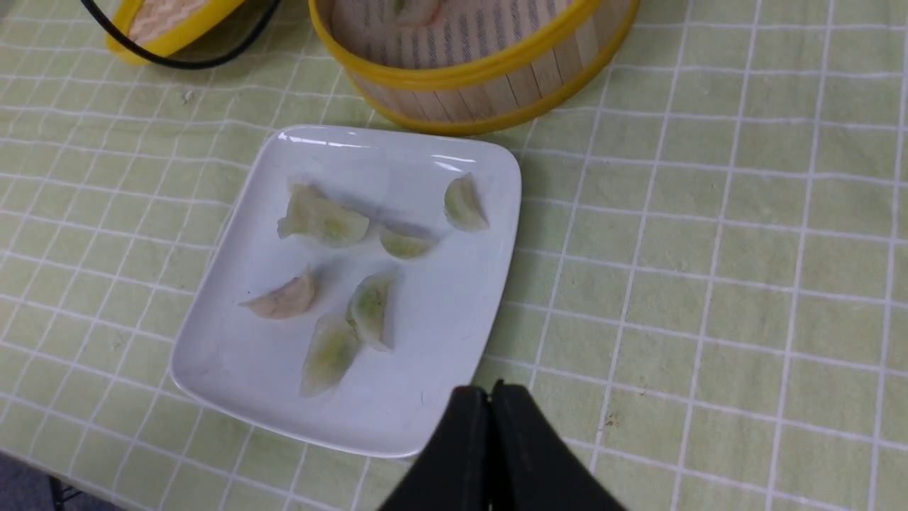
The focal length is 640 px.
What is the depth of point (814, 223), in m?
0.39
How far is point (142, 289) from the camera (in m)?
0.55
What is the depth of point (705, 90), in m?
0.45
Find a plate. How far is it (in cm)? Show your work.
Location: (235, 348)
Edge pixels: (299, 439), (401, 133)
Span in the image = sqrt((401 - 299)^2 + (439 - 133)^2) = 323 px
Real span: about 23.8 cm
Distance = focal length * real span / span in the image = 640 * 23.8 / 323 = 47.2 cm
